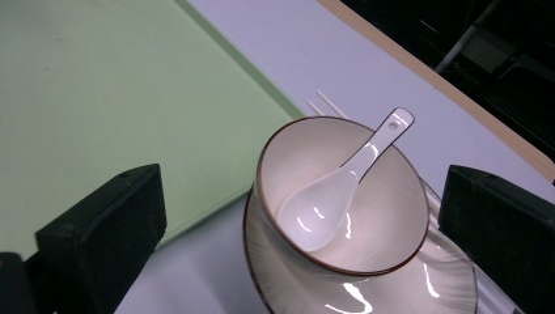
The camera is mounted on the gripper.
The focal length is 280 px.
- depth of the point at (208,128)
- The depth is 267 millimeters.
- how about the point at (313,107), is it farther than 600 millimeters from the camera
(Y/N)
- N
- Can you see whether the point at (424,84) or the point at (279,161) is farther from the camera?
- The farther one is the point at (424,84).
